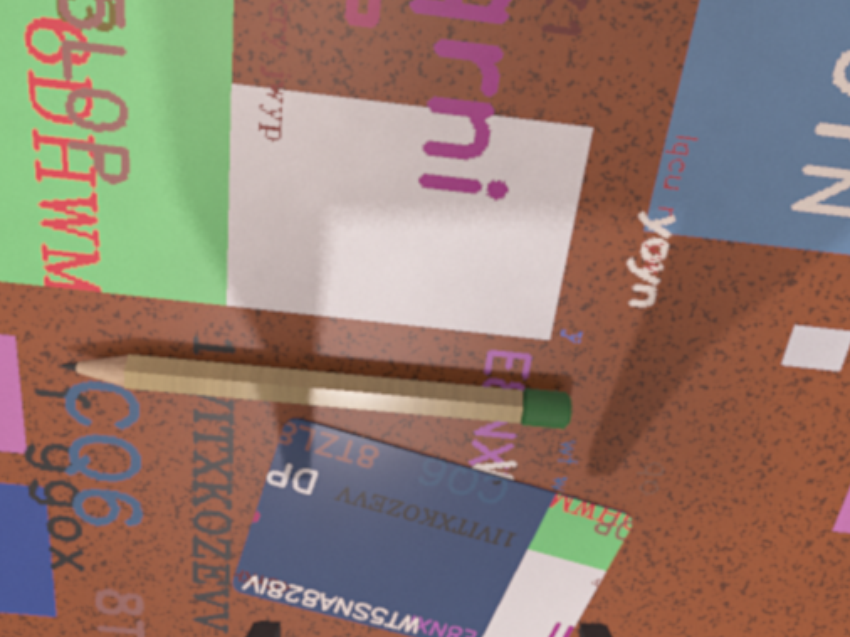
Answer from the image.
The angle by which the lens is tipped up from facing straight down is 26°.
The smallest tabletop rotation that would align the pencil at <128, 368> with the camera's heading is 84°.
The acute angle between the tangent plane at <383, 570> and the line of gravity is 90°.
